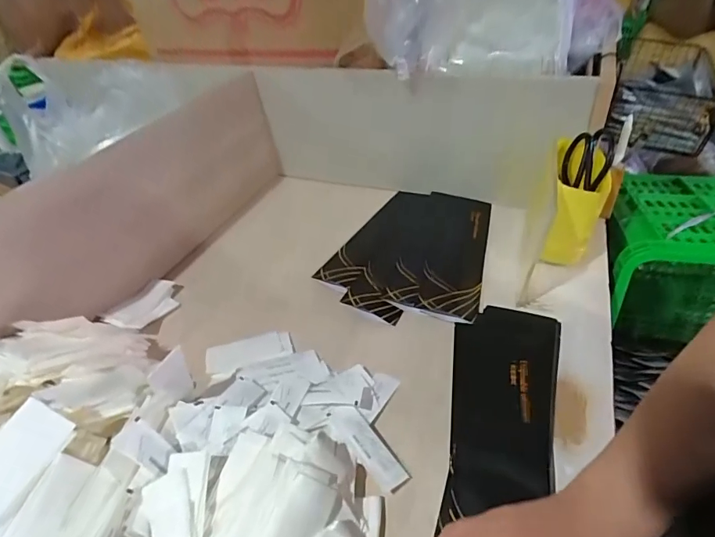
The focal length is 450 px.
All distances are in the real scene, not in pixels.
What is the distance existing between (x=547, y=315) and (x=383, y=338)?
7.94 inches

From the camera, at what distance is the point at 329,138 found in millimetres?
974

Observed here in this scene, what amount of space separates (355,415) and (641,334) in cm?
79.6

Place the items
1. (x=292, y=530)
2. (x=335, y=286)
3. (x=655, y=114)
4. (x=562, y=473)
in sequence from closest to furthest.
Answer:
(x=292, y=530) < (x=562, y=473) < (x=335, y=286) < (x=655, y=114)

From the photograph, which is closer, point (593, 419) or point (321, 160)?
point (593, 419)

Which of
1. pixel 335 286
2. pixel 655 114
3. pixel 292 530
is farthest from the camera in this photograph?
pixel 655 114

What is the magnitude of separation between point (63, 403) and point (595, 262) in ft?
2.030

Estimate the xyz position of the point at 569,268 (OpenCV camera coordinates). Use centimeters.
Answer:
(28.2, 0.1, 59.6)

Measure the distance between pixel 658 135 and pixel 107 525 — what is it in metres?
0.836

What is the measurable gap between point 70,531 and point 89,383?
5.23 inches

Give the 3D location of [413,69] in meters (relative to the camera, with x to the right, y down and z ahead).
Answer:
(0.076, -0.271, 0.610)

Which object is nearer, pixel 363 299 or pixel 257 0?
pixel 363 299

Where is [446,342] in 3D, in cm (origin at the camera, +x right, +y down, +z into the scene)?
(10.3, 8.6, 52.1)

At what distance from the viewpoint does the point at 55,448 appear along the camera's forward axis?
1.180 feet

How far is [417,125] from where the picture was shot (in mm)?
847

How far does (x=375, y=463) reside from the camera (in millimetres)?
408

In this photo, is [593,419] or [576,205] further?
[576,205]

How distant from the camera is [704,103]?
66.2 cm

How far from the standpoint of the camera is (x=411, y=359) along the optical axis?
511mm

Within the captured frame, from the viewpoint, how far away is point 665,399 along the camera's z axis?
1.062 ft

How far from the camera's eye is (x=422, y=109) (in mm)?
773

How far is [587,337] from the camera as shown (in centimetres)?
51.3

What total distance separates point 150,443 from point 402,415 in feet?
0.791
